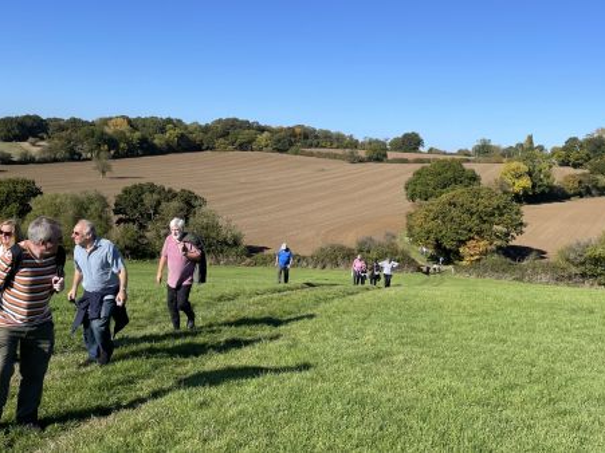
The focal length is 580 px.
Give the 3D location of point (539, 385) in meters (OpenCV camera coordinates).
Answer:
(3.42, 2.30, 8.60)

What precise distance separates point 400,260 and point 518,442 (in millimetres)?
50775

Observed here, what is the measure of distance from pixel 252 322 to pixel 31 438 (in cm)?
745

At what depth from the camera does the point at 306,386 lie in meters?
7.86

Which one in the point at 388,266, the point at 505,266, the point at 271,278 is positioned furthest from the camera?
the point at 505,266

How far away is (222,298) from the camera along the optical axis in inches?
698

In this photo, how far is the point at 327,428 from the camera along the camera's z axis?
636 cm

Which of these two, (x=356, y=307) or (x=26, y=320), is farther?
(x=356, y=307)

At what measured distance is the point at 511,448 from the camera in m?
6.11

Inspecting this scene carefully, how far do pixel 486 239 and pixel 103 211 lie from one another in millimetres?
43100

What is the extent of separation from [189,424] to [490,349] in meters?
6.76

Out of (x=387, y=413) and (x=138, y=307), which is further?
(x=138, y=307)

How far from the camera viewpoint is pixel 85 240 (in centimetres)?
864

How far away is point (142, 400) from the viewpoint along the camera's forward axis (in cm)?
741

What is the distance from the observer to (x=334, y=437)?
612 cm

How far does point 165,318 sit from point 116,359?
4.39m

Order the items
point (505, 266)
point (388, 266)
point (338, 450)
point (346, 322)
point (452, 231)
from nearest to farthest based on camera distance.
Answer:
1. point (338, 450)
2. point (346, 322)
3. point (388, 266)
4. point (505, 266)
5. point (452, 231)

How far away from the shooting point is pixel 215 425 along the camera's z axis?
20.8 ft

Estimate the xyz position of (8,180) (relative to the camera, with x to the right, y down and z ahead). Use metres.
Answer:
(-39.85, -6.27, 77.11)

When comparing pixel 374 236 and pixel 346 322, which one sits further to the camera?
pixel 374 236

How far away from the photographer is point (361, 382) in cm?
824

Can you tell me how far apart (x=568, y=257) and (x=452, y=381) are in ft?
182

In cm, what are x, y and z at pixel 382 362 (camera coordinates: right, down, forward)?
(132, 225, 967)
